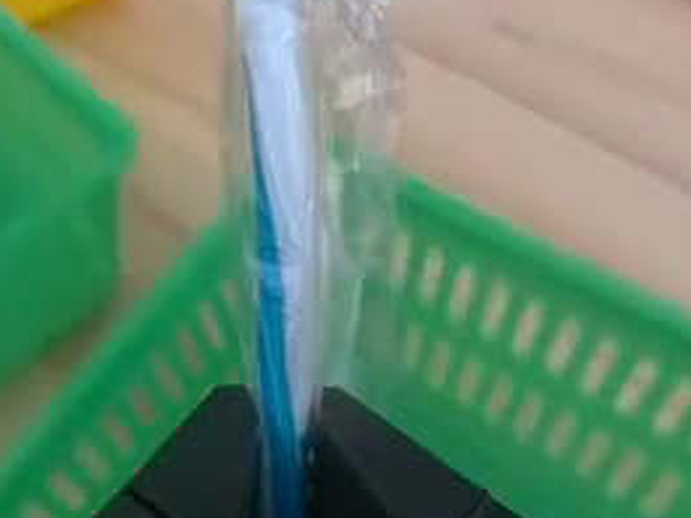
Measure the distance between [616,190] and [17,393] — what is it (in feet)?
0.536

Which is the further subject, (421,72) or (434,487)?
(421,72)

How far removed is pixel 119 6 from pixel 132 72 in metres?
0.033

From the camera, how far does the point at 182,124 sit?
0.828 feet

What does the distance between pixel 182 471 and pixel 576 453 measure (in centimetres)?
12.1

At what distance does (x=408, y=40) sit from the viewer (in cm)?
26.9

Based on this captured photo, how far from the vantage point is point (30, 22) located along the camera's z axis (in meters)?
0.269

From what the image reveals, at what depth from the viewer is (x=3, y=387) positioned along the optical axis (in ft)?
0.666

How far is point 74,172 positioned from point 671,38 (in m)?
0.178

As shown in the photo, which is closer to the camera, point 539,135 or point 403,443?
point 403,443

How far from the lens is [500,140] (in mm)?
247

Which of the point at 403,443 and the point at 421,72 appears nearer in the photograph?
the point at 403,443

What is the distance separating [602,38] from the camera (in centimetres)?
26.9

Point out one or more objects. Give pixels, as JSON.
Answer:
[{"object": "handle", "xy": [279, 395]}, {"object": "green bin", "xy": [613, 414]}, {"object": "clear wrapper", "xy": [287, 111]}]

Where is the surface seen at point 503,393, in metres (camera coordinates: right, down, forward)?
(0.031, 0.027, 0.181)

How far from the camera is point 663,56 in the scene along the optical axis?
10.40 inches

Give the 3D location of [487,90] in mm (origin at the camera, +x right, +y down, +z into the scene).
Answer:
(40, -49, 257)

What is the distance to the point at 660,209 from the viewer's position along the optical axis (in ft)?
0.767
